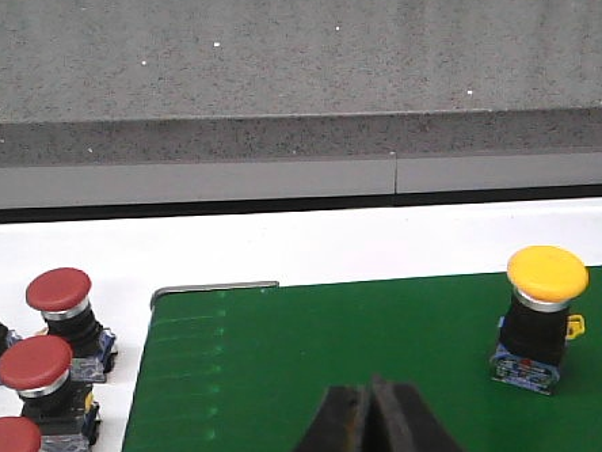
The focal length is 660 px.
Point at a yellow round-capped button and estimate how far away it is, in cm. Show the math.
Pixel: (549, 274)
Endpoints: (507, 274), (587, 274)
Span in the image = 587 - 507 = 80 px
Physical span ≈ 3.8 cm
Distance = focal length · physical span / span in the image = 660 · 3.8 / 80 = 31.4 cm
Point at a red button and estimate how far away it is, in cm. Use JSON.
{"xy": [2, 447], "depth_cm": 32.5}
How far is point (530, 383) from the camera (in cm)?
35.5
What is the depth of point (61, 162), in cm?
55.9
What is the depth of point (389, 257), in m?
0.551
